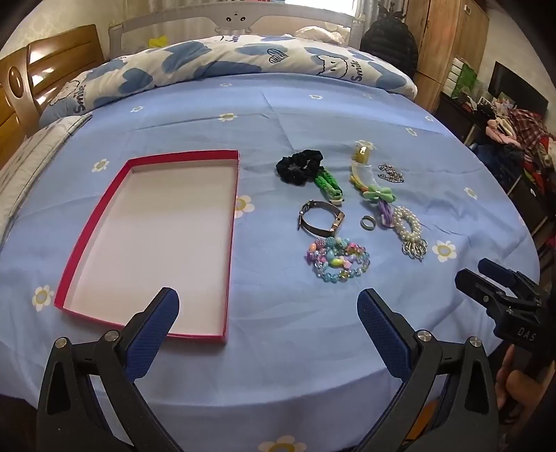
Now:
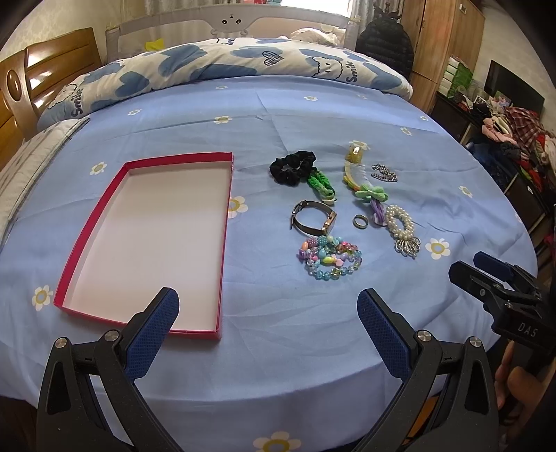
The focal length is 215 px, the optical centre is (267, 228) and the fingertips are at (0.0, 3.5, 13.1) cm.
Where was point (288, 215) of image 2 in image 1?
[295, 215]
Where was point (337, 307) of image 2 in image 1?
[344, 310]
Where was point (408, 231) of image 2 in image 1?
[415, 233]
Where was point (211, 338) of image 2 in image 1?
[217, 343]
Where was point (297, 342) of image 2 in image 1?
[304, 347]
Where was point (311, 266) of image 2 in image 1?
[319, 268]
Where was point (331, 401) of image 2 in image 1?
[336, 405]
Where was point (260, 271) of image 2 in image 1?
[267, 273]
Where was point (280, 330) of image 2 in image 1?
[286, 334]
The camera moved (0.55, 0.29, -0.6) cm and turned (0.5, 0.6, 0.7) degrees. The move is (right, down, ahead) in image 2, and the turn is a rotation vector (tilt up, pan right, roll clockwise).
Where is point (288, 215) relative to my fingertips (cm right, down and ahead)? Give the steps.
Match in image 1: (295, 215)
Lens distortion: small
With the camera's turn undone = (295, 215) rotated by (-0.5, -0.6, -0.7) degrees = (293, 217)
Disparity in x = 293 − 288 = 5 px, too small to triangulate
Estimated depth ≈ 29.3 cm
Right of the camera = (x − centre x) × depth / focal length = (288 − 267) × 29.3 / 215 = 2.9 cm
Down from the camera = (y − centre y) × depth / focal length = (215 − 228) × 29.3 / 215 = -1.8 cm
Offset = (right, down, depth) − fingertips = (2.9, -1.8, 29.3) − (0.0, 3.5, 13.1) = (2.9, -5.3, 16.2) cm
Would closing now pinch that exact spot? no
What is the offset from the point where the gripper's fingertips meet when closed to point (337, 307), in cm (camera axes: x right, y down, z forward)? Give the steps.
Match in image 1: (344, 310)
Lens distortion: too large to triangulate
Estimated depth ≈ 20.7 cm
Right of the camera ≈ 7.3 cm
Down from the camera ≈ 8.3 cm
Offset = (right, down, depth) − fingertips = (7.3, 8.3, 20.7) − (0.0, 3.5, 13.1) = (7.3, 4.8, 7.6) cm
Would closing now pinch that exact spot? no
